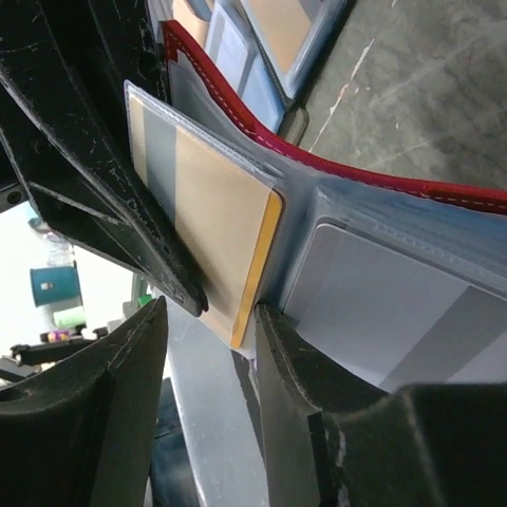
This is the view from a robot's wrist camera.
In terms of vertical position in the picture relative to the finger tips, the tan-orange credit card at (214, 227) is further up.
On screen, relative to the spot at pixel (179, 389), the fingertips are higher.
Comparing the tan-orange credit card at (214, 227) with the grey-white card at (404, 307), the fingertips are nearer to the tan-orange credit card.
